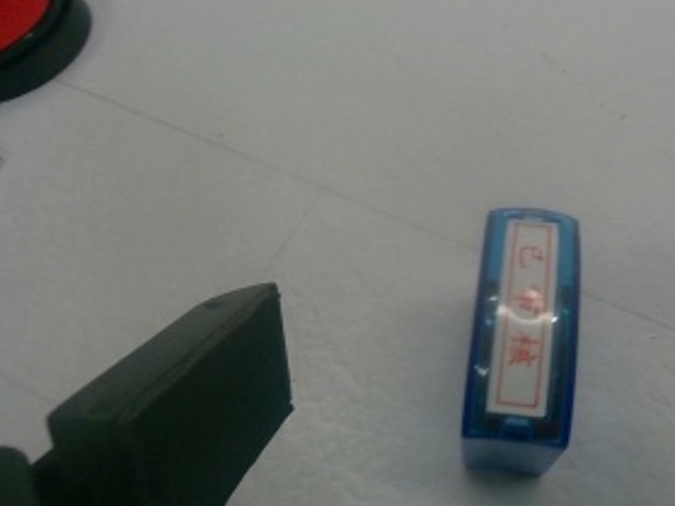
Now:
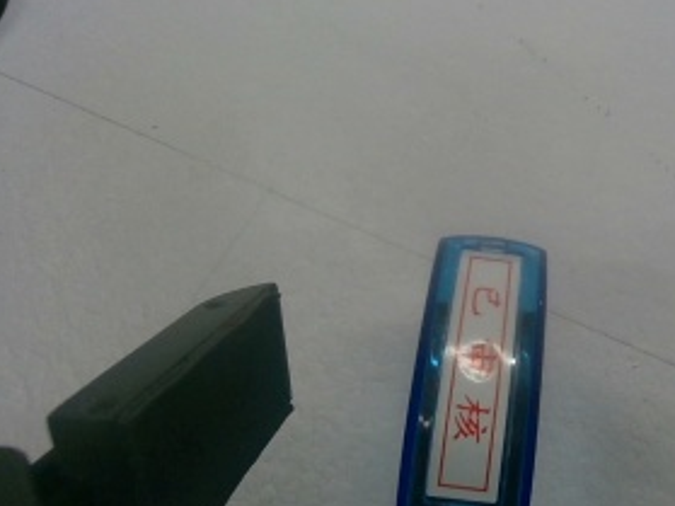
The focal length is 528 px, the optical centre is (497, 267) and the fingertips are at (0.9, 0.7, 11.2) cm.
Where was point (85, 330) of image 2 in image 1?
[156, 314]
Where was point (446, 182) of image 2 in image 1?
[480, 177]
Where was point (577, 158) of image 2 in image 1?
[597, 156]
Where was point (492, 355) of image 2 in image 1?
[538, 300]
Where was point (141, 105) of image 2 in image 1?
[209, 116]
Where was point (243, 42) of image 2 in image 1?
[295, 59]
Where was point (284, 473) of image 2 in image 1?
[344, 431]
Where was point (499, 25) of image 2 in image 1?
[523, 40]
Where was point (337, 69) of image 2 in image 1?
[379, 80]
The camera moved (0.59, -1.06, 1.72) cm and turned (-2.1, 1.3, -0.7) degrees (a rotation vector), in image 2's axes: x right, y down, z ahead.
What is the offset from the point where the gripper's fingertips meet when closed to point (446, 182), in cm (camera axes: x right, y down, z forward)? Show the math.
Same point in image 1: (480, 177)
Lens distortion: small
Corrected for the turn = (480, 177) rotated by (2.1, -1.3, 0.7) degrees = (469, 157)
Parallax in y = 157 − 182 = -25 px
Pixels from centre = 157 − 267 = -110 px
Depth = (focal length × move down − pixels from centre × move ahead) / parallax = (528 × (-1.06) − (-110) × 1.72) / (-25) = (-559.68 − (-189.2)) / (-25) = -370.48 / (-25) = 14.8 cm
Right of the camera = (x − centre x) × depth / focal length = (446 − 497) × 14.8 / 528 = -1.4 cm
Down from the camera = (y − centre y) × depth / focal length = (182 − 267) × 14.8 / 528 = -2.4 cm
Offset = (right, down, depth) − fingertips = (-1.4, -2.4, 14.8) − (0.9, 0.7, 11.2) = (-2.3, -3.1, 3.6) cm
Between the fingers? no
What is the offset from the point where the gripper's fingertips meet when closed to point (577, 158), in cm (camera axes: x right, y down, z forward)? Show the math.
Same point in image 1: (597, 156)
Lens distortion: small
Corrected for the turn = (597, 156) rotated by (2.1, -1.3, 0.7) degrees = (587, 137)
Parallax in y = 137 − 158 = -21 px
Pixels from centre = 137 − 267 = -130 px
Depth = (focal length × move down − pixels from centre × move ahead) / parallax = (528 × (-1.06) − (-130) × 1.72) / (-21) = (-559.68 − (-223.6)) / (-21) = -336.08 / (-21) = 16.0 cm
Right of the camera = (x − centre x) × depth / focal length = (577 − 497) × 16.0 / 528 = 2.4 cm
Down from the camera = (y − centre y) × depth / focal length = (158 − 267) × 16.0 / 528 = -3.3 cm
Offset = (right, down, depth) − fingertips = (2.4, -3.3, 16.0) − (0.9, 0.7, 11.2) = (1.5, -4.0, 4.8) cm
Between the fingers? no
